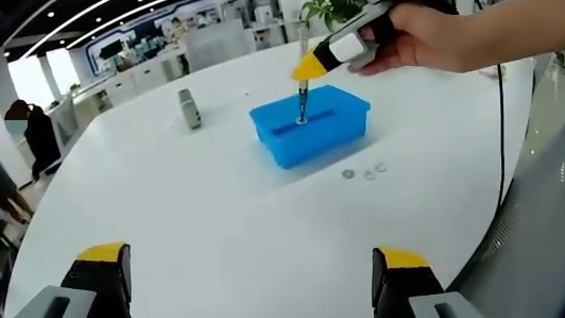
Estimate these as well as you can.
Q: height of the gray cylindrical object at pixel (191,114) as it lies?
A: Approx. 69 mm.
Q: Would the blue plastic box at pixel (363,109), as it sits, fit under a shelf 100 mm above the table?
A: Yes.
